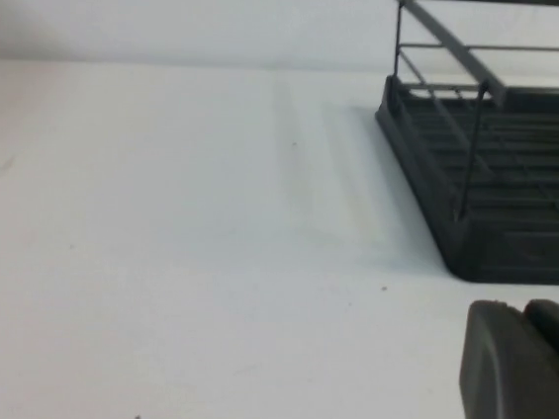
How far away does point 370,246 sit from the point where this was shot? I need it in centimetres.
About 44.5 cm

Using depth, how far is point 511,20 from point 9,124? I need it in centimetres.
About 61.2 cm

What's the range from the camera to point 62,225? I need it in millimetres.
About 469 mm

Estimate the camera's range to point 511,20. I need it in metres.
About 0.770 m

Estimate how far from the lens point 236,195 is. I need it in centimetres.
About 51.3 cm

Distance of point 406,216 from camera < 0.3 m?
Nope

